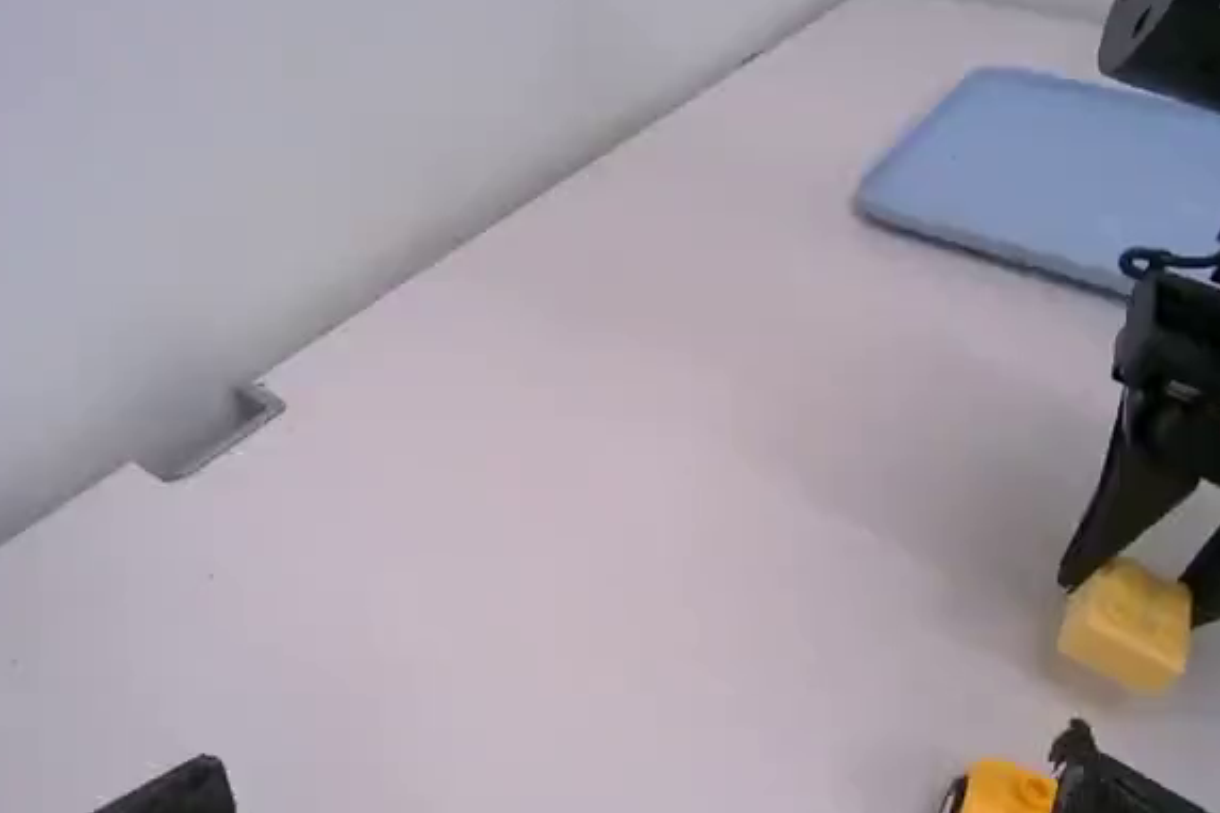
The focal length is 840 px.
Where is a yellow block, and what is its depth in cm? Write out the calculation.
Pixel: (1129, 628)
Opposite edges: (1105, 674), (1155, 575)
Span in pixels = √((1155 - 1105)² + (674 - 575)²) = 111 px
Actual span ≈ 3.8 cm
Distance = focal length · actual span / span in pixels = 840 · 3.8 / 111 = 28.8 cm
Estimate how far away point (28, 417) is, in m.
0.358
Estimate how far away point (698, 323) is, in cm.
45.2
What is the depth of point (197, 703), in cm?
29.8
